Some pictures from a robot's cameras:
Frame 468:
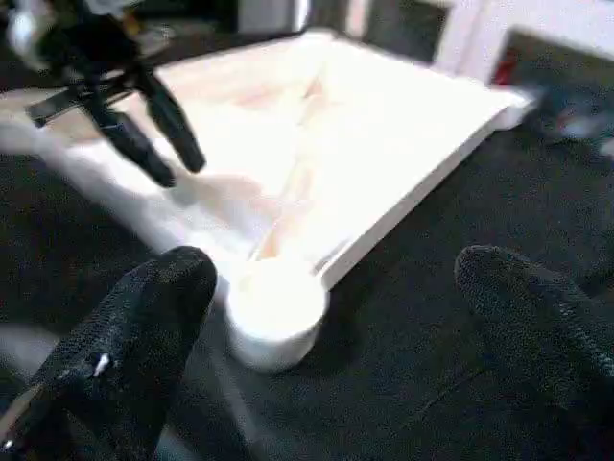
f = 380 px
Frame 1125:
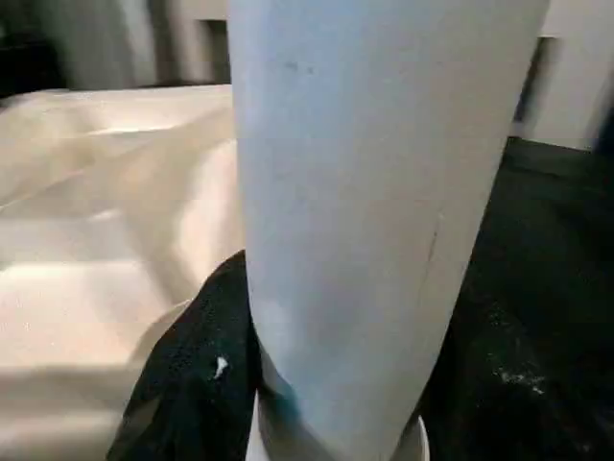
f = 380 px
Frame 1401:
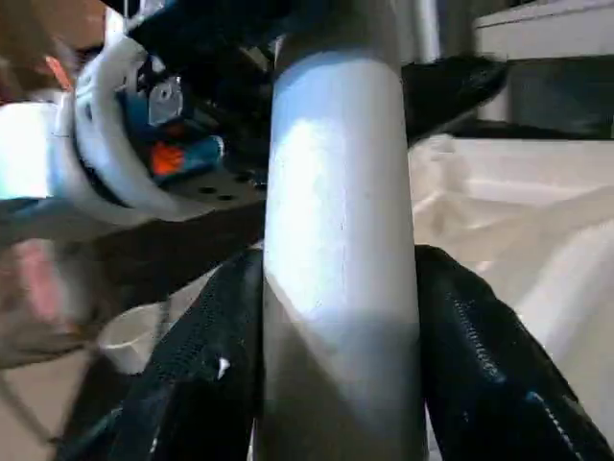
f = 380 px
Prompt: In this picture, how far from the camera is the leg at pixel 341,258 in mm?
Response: 83

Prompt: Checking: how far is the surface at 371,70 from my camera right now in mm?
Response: 100

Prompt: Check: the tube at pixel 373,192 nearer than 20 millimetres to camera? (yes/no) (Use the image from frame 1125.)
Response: No

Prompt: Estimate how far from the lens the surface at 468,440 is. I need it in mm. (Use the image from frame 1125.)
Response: 67

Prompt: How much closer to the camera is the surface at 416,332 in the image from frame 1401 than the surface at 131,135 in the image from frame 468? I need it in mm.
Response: 169

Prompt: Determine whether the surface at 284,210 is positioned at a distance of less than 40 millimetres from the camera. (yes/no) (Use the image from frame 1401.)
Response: No

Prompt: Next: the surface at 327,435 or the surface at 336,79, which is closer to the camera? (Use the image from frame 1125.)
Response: surface at 336,79

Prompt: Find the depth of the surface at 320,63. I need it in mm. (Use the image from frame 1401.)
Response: 102

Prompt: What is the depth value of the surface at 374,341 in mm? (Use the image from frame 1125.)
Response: 61

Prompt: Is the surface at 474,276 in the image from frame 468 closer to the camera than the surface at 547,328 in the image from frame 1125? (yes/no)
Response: Yes

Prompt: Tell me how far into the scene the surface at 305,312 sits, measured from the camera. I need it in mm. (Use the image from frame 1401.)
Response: 80

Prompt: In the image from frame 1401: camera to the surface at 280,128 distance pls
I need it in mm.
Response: 104

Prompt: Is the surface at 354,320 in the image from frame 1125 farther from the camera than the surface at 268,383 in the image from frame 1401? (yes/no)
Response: No

